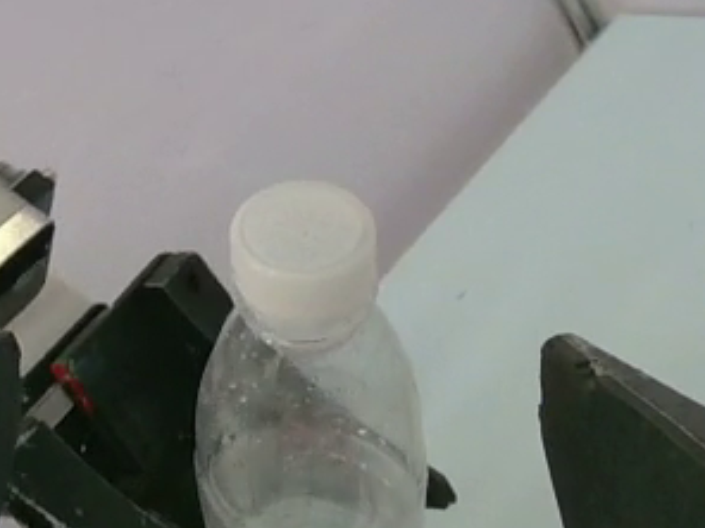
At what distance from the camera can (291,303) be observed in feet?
0.645

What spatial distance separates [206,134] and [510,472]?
0.397m

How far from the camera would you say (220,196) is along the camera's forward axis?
0.865m

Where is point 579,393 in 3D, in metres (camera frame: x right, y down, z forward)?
(0.031, 0.018, 0.131)

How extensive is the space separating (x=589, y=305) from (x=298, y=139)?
31.8 cm

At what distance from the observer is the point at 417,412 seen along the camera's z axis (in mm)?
247

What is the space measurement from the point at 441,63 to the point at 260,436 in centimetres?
78.4

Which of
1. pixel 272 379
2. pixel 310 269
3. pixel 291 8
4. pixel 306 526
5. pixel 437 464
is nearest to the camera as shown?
pixel 310 269

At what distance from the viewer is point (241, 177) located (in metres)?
0.871

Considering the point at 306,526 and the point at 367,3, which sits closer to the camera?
the point at 306,526

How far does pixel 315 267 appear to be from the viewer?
193 mm

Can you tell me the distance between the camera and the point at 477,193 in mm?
928

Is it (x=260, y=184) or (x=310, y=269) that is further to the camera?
(x=260, y=184)

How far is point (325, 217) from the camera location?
201mm

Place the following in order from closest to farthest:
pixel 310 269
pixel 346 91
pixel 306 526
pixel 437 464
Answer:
pixel 310 269
pixel 306 526
pixel 437 464
pixel 346 91

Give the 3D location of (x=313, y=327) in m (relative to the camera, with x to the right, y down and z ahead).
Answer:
(-0.009, 0.014, 0.201)

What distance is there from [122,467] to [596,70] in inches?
30.49

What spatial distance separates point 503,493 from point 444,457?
0.212 feet

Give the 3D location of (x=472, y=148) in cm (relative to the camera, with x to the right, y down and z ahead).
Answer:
(12.8, -12.5, 101.5)

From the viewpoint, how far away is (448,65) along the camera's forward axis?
96.9 centimetres

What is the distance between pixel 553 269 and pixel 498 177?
0.526 feet

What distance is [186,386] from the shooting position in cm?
32.3

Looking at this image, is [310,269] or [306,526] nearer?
[310,269]
